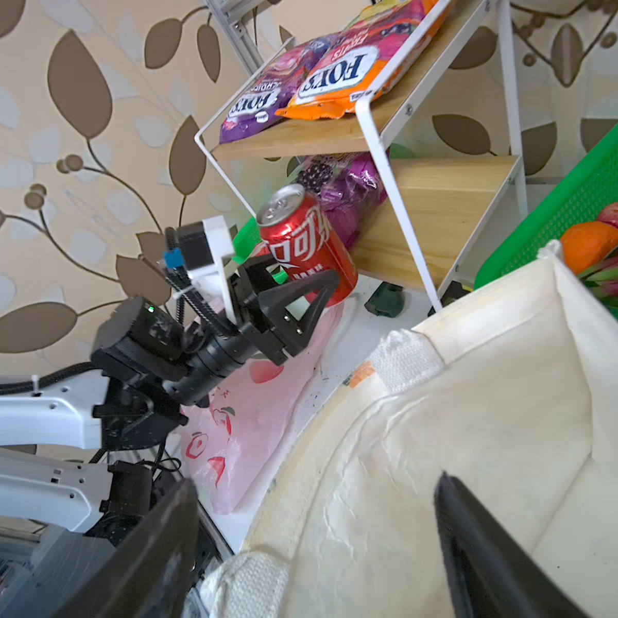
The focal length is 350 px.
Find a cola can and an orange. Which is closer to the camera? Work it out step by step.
Cola can: pixel (306, 247), depth ≈ 33.5 cm
Orange: pixel (588, 239), depth ≈ 41.0 cm
Comparison: 33.5 < 41.0
Answer: cola can
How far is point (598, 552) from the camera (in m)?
0.311
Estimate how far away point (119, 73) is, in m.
0.647
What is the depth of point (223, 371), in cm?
35.8
